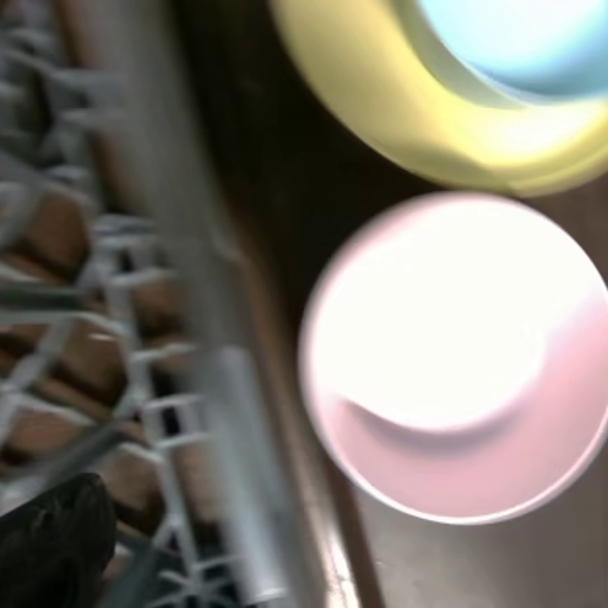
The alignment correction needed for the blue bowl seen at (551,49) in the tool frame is 88 mm to the right and 67 mm up.
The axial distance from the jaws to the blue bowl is 209 mm.
